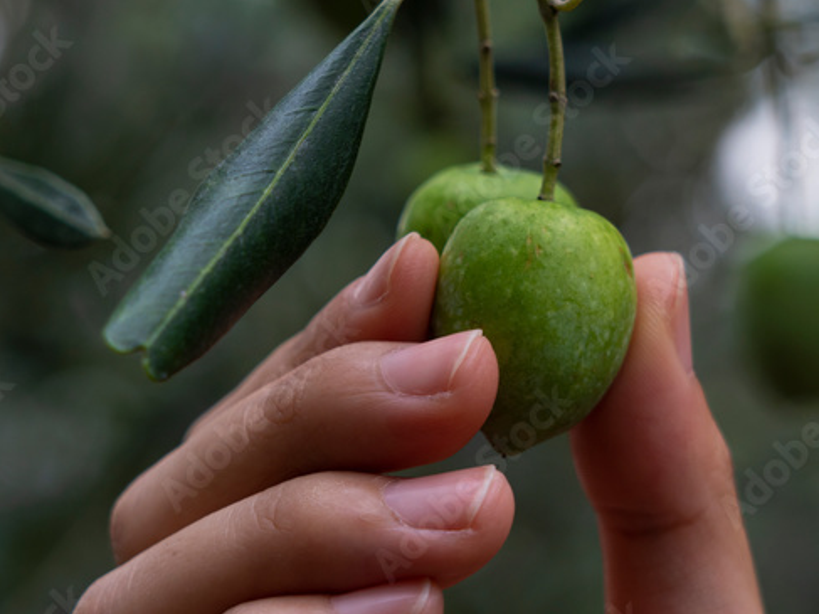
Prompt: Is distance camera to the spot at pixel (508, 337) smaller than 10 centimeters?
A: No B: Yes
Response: A

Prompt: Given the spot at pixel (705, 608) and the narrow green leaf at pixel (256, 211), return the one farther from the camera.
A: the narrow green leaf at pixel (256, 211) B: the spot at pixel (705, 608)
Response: B

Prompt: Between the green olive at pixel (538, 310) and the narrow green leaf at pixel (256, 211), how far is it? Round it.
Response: 3 centimeters

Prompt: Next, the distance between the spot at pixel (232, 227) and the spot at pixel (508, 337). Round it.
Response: 4 centimeters

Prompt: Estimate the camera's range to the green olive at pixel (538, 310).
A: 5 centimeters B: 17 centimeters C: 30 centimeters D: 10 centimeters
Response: B

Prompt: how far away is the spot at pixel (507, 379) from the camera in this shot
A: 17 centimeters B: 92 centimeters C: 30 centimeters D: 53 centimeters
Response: A

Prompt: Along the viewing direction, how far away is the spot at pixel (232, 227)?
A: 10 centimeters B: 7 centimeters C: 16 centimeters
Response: C

